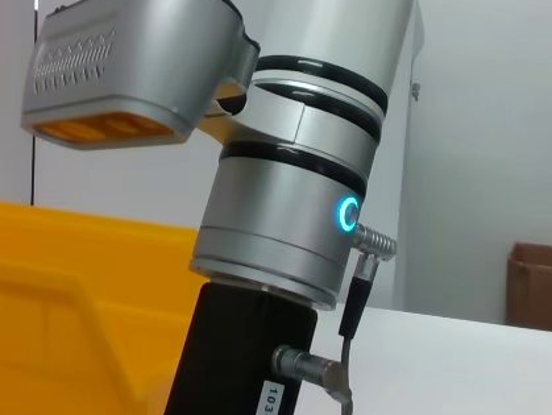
**Looking at this photo, what's the depth of point (368, 320)?
a: 10.7 inches b: 18.0 inches c: 30.4 inches**
c

**Give the depth of point (119, 405) relative to the camera.
a: 9.6 inches b: 16.7 inches**
b

**Check whether the distance from the camera to point (530, 297) is below 40 inches.
a: Yes b: No**
b

